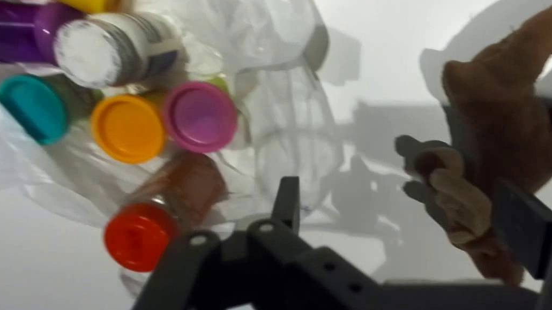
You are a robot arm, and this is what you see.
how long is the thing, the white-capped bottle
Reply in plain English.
At full length, the white-capped bottle measures close to 8.5 centimetres.

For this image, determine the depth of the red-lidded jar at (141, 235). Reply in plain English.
The red-lidded jar at (141, 235) is at a depth of 24.9 centimetres.

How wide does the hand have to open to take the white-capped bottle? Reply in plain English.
The span of the white-capped bottle from edge to edge is 4.5 centimetres.

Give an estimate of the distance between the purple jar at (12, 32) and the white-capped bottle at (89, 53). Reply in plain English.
The segment joining the purple jar at (12, 32) and the white-capped bottle has a length of 9.6 centimetres.

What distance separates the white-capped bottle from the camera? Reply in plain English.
The white-capped bottle has a depth from the camera of 23.2 centimetres.

